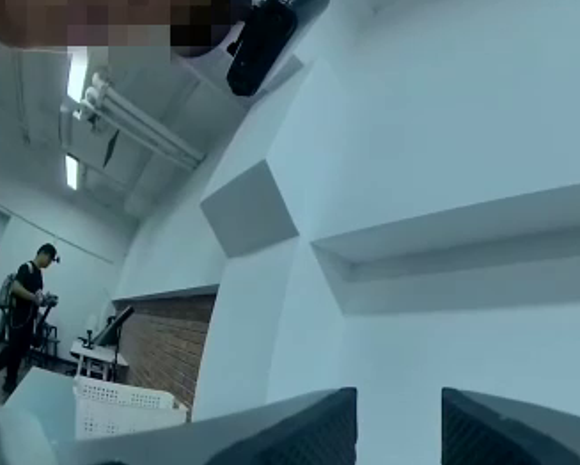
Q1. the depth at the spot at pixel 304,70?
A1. 88.9 centimeters, roughly.

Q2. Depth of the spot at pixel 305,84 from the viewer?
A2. Approximately 80.7 centimeters.

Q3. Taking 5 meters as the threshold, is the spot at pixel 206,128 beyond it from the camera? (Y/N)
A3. N

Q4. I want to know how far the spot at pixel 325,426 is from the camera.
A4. 8.1 centimeters, roughly.

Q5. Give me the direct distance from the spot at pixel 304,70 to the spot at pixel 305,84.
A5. I get 13.0 centimeters.

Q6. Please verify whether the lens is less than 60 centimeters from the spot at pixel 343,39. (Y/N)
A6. N

